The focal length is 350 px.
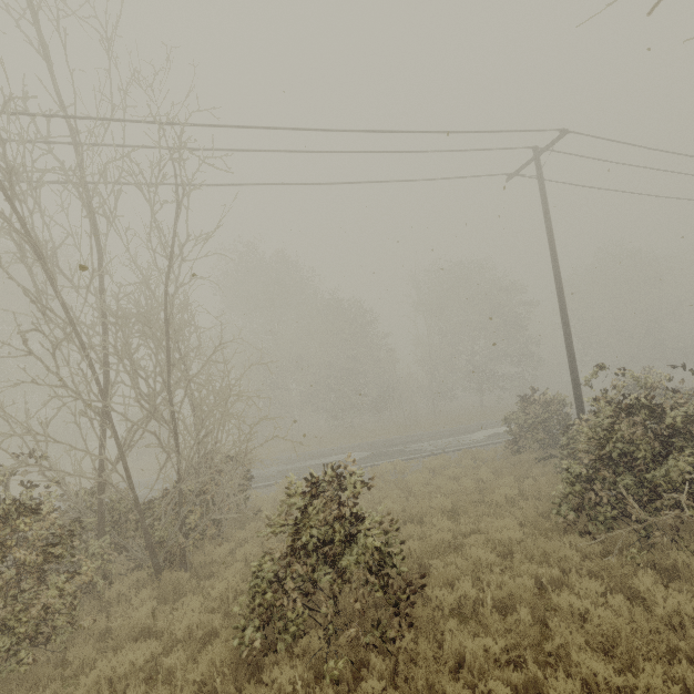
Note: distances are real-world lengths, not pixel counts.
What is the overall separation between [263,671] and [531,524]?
711 centimetres

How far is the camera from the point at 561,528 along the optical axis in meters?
8.64

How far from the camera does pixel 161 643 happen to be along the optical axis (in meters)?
6.23

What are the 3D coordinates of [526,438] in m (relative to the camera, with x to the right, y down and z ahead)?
(8.33, 4.26, 16.43)

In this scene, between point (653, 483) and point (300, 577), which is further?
point (653, 483)

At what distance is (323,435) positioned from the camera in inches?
1232

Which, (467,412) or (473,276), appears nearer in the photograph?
(467,412)

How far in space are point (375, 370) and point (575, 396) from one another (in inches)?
892

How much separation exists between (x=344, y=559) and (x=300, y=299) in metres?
33.8

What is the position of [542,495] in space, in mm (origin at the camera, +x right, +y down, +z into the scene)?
(5949, 4500, 10731)

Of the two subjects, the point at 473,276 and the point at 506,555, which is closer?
the point at 506,555

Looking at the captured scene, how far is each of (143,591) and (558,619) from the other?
7997 millimetres

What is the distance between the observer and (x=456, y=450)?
62.9 ft

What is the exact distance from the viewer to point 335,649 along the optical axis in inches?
212

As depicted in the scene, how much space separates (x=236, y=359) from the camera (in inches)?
1086

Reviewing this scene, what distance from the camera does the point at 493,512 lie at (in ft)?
33.3

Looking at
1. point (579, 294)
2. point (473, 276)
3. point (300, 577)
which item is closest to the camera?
point (300, 577)

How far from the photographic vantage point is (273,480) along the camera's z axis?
17.0 metres

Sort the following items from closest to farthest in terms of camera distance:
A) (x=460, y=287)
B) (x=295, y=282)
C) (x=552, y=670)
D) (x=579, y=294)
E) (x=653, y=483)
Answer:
(x=552, y=670)
(x=653, y=483)
(x=295, y=282)
(x=460, y=287)
(x=579, y=294)

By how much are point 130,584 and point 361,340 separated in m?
27.9
